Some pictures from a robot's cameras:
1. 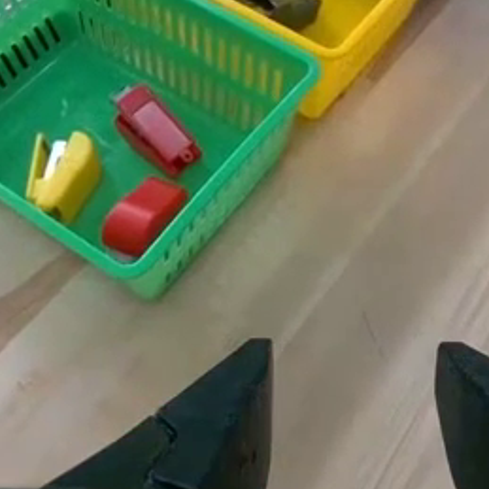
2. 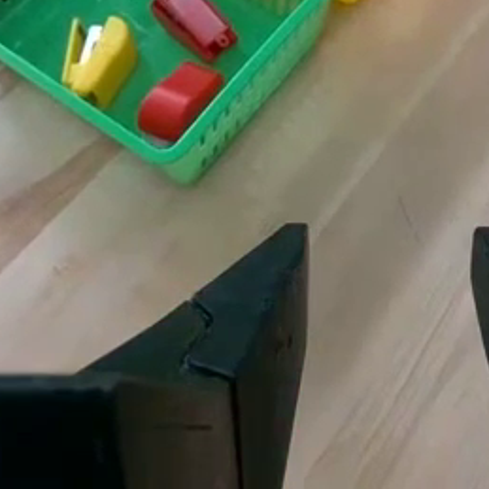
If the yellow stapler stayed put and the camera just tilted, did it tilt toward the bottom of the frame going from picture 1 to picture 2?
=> yes
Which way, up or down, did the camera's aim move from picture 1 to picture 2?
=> down
